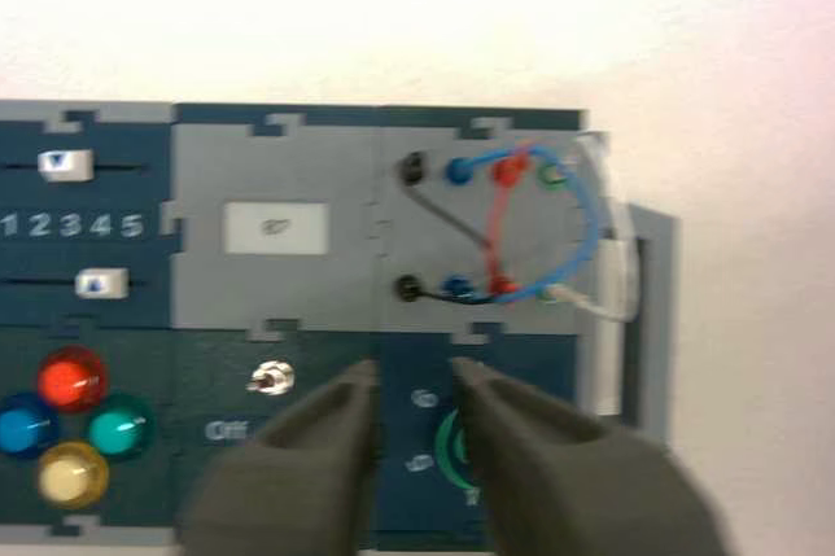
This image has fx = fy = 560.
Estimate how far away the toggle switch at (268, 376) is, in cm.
25.3
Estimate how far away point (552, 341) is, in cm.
25.4
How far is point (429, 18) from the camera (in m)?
0.349
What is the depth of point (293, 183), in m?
0.249
